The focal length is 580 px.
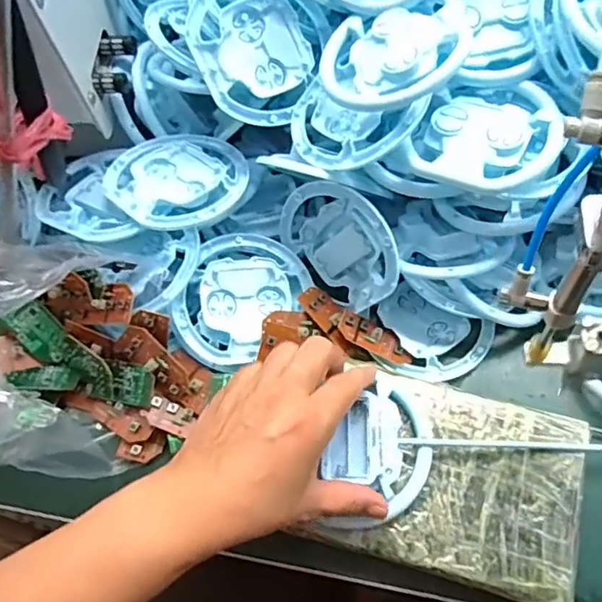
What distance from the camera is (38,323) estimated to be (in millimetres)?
448

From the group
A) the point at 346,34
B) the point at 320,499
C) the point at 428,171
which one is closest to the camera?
the point at 320,499

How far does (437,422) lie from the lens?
38.9 cm

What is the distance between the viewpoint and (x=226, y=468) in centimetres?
30.2

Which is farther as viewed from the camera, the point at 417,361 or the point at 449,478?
the point at 417,361

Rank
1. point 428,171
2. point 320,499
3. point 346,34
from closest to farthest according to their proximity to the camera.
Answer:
point 320,499 < point 428,171 < point 346,34

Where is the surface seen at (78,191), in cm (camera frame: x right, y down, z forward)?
(-17.2, -8.5, 46.5)

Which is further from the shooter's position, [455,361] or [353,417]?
[455,361]

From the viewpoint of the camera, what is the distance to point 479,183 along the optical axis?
0.361 m

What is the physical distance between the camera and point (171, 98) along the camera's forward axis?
0.486m

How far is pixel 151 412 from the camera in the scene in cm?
41.5

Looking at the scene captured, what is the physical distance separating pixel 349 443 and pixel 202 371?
0.125 metres

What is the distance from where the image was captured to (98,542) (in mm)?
286

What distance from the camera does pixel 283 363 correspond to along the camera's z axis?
1.146 ft

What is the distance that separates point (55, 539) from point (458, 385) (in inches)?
10.91

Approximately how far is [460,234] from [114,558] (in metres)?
0.290

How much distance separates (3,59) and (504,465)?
357 millimetres

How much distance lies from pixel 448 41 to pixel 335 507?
293 mm

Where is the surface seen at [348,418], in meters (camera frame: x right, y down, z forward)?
(0.032, 0.077, 0.374)

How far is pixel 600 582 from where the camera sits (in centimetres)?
36.4

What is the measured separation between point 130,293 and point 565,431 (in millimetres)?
316

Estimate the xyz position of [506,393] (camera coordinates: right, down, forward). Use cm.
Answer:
(15.3, 6.9, 41.7)

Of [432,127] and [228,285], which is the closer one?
[432,127]
